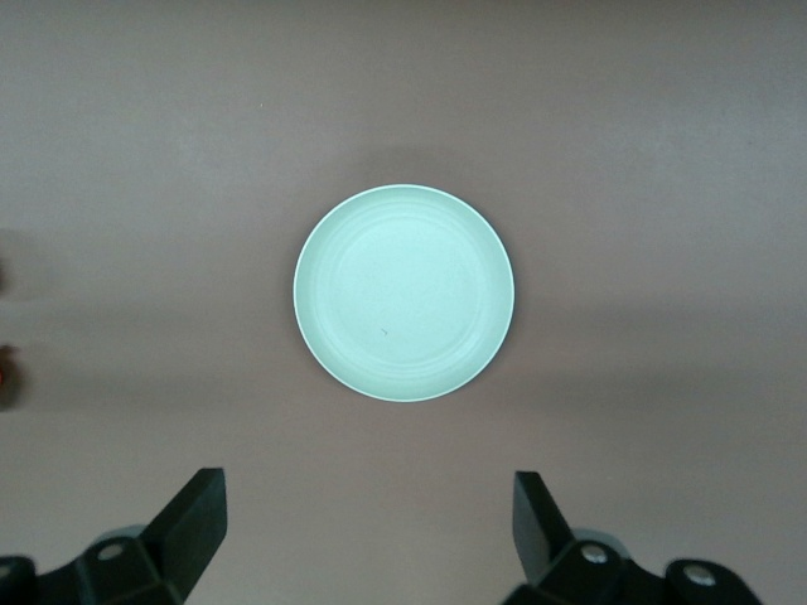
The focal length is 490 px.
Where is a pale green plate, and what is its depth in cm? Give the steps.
Position in the image: (405, 293)
Edges: (305, 243), (500, 341)
Span in the image = sqrt((500 - 305)**2 + (341 - 243)**2) = 218 px
Physical span ~ 22.4 cm
Depth = focal length * physical span / span in the image = 490 * 22.4 / 218 = 50.3 cm
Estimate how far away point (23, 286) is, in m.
0.536
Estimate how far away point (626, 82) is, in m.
0.477
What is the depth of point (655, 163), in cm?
48.9
